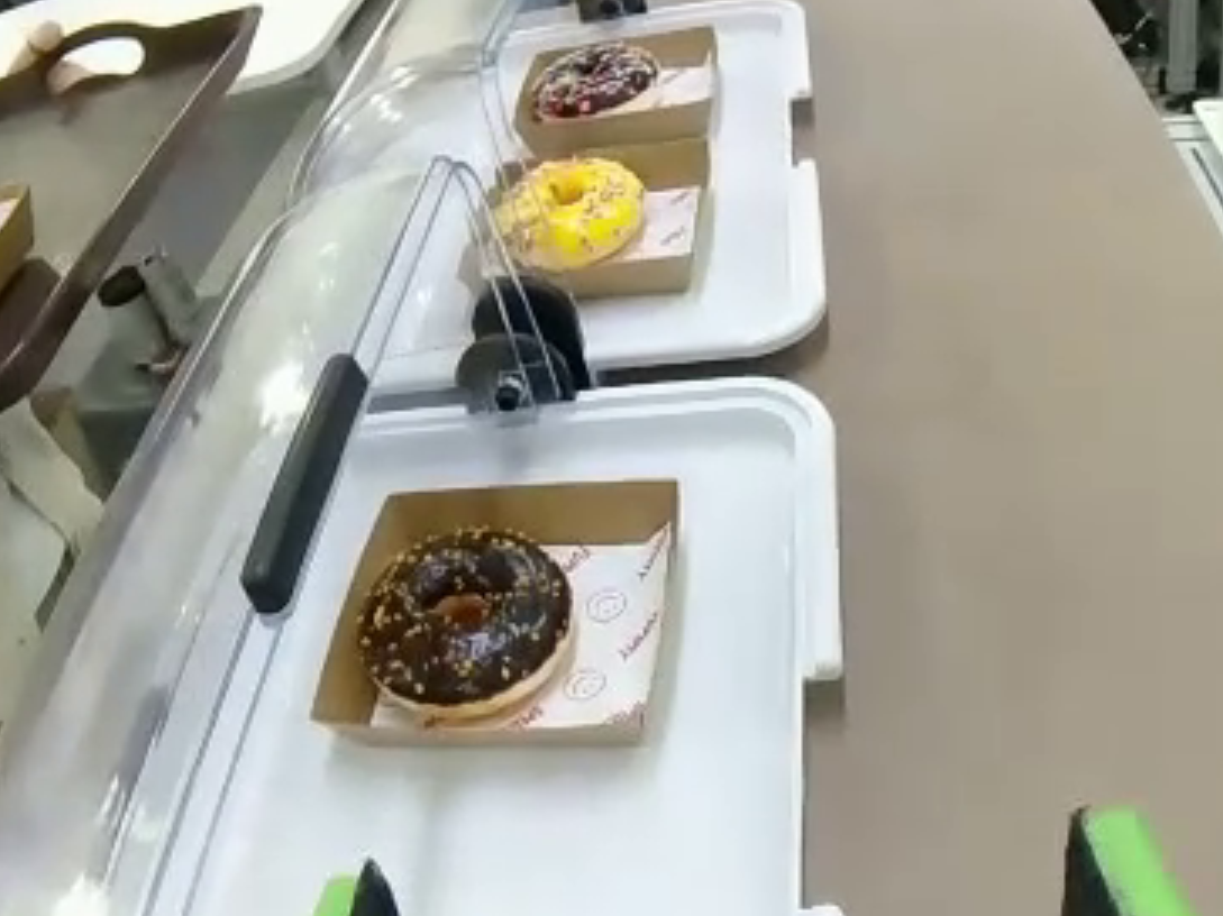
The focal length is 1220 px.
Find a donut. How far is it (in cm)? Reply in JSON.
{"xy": [469, 611], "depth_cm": 51.4}
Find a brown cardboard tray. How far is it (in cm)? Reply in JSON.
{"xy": [560, 513], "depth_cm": 55.7}
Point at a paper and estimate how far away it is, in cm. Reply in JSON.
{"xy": [618, 580], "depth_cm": 54.1}
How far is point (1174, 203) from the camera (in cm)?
67.8
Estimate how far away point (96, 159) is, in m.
0.633
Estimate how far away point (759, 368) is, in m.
0.635
